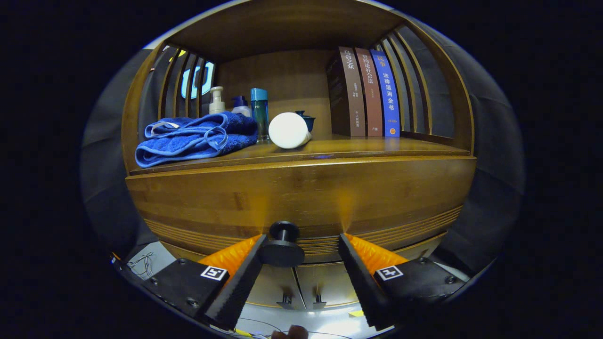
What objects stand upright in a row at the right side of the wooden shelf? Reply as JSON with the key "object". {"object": "books"}
How far off is the folded blue towel at (193, 136) from whoever took this picture? Roughly 144mm.
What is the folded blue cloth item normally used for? drying or wiping things
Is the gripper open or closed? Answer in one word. open
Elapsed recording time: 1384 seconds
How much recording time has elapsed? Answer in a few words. 1384 seconds
